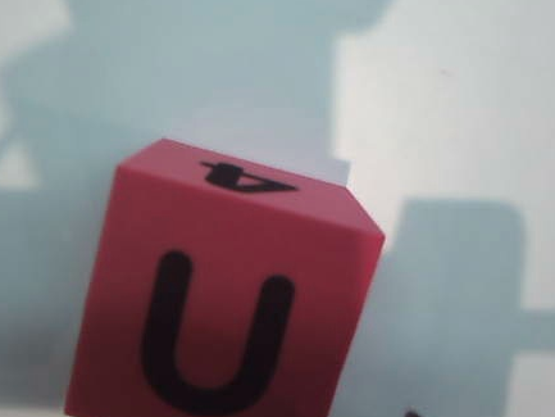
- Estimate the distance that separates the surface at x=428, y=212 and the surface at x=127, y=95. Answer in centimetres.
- 8.8 centimetres
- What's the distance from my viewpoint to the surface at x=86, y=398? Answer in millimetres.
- 115 millimetres
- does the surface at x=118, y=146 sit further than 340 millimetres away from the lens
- Nope
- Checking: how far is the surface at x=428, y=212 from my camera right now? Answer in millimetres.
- 161 millimetres
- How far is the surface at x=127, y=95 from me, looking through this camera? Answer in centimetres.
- 15.6 centimetres
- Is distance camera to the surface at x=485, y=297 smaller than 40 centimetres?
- Yep
